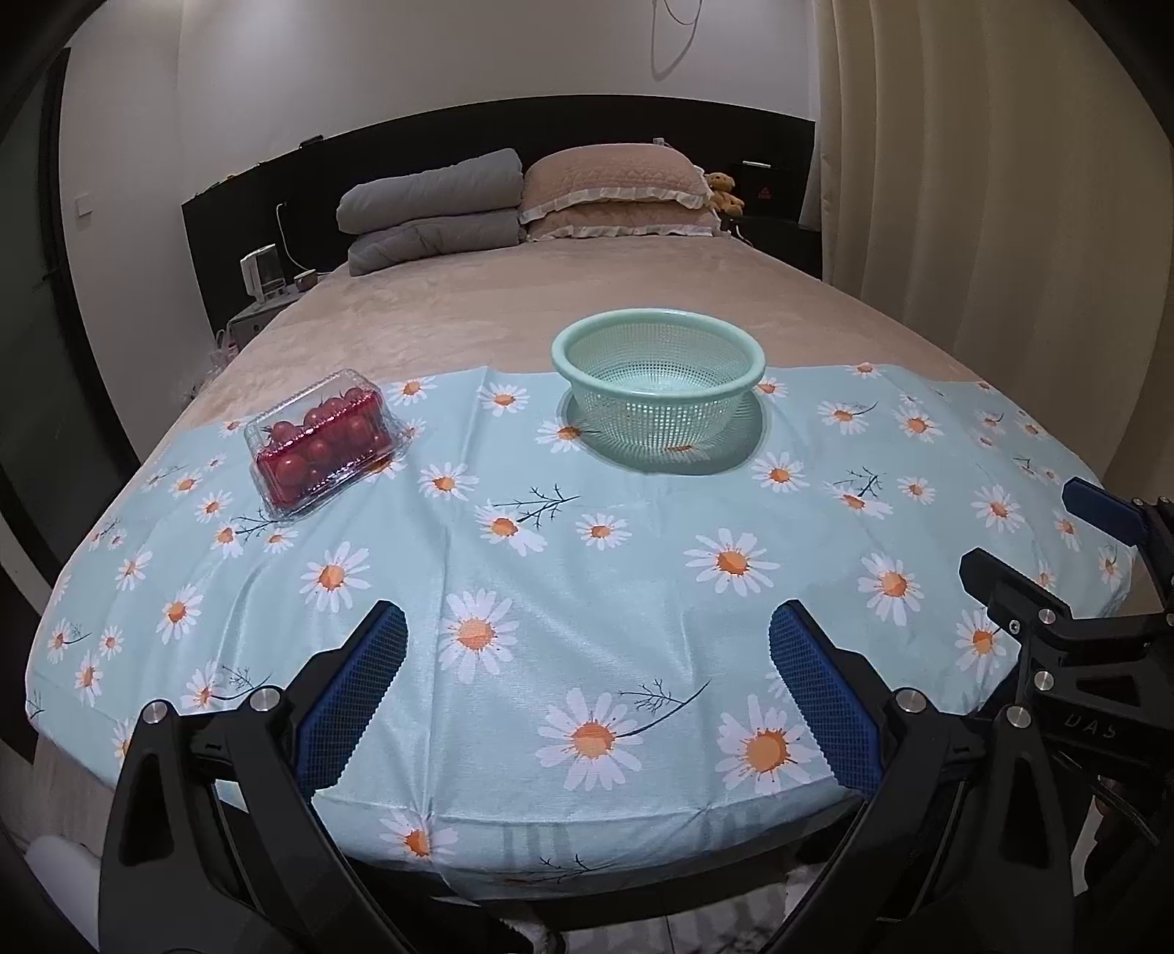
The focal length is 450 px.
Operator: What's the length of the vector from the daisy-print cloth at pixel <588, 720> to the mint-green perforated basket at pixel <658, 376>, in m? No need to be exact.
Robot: 0.40 metres.
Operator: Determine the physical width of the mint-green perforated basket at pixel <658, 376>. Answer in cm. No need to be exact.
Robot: 16 centimetres.
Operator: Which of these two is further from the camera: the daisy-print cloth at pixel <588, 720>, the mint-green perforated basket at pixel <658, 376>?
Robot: The mint-green perforated basket.
